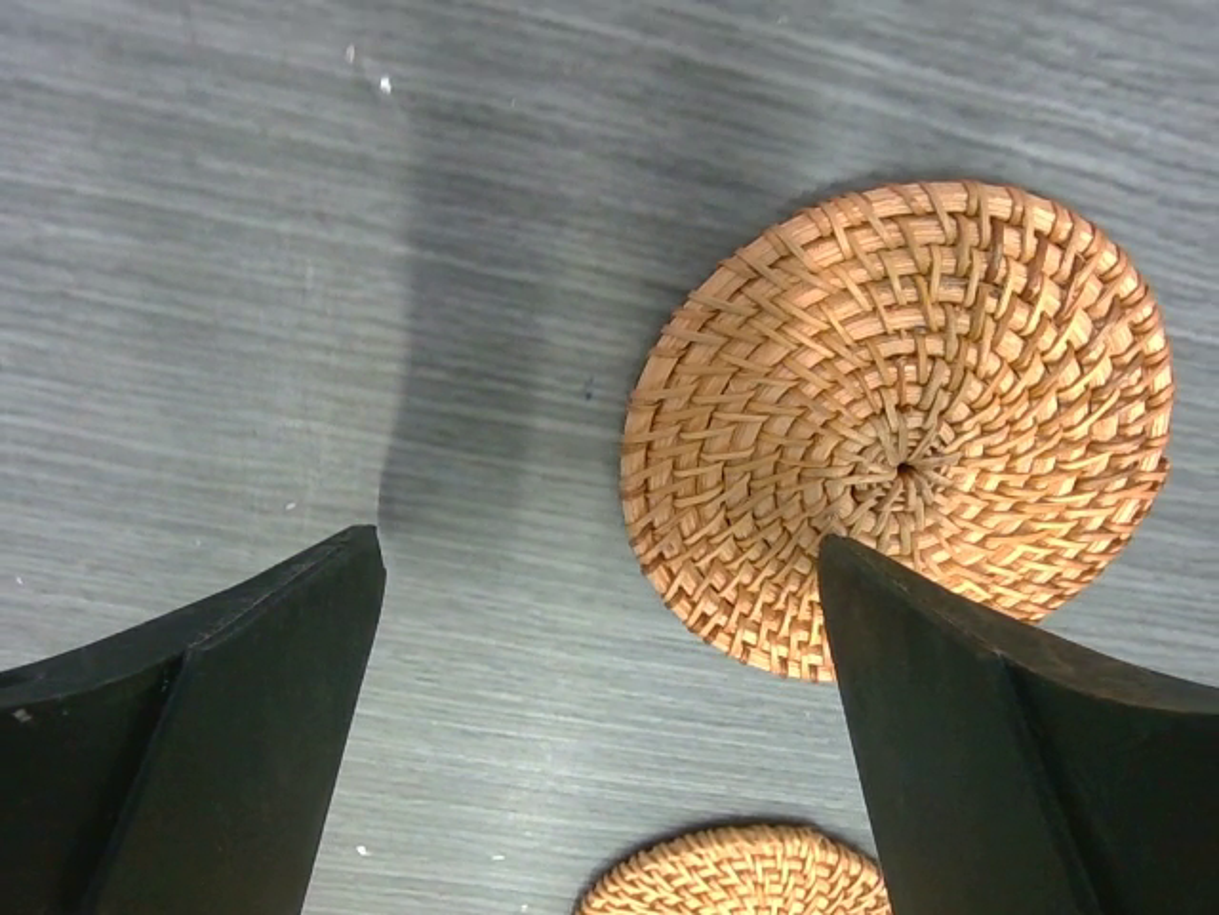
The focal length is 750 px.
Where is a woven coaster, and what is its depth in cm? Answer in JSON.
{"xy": [924, 372], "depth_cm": 13.7}
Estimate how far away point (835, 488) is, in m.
0.147
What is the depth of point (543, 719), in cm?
17.9
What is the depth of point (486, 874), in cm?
20.4
